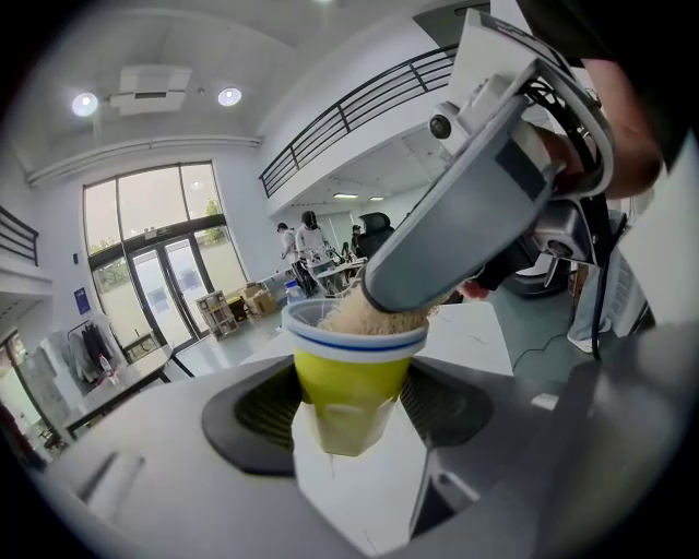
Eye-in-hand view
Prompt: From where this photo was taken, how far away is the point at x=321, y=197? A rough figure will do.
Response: ~4.7 metres.

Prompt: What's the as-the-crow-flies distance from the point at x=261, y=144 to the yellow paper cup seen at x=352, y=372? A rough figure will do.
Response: ~5.9 metres.

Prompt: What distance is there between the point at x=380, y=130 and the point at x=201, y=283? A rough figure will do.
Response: ~4.8 metres.

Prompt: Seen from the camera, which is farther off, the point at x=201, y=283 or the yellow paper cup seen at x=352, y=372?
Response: The point at x=201, y=283.

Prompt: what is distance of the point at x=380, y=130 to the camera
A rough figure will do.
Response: ~2.2 metres.

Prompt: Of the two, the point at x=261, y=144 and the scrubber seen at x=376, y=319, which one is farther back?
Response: The point at x=261, y=144.

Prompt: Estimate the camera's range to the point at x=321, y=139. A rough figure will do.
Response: ~2.9 metres.

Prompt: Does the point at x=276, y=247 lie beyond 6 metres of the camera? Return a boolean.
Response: False

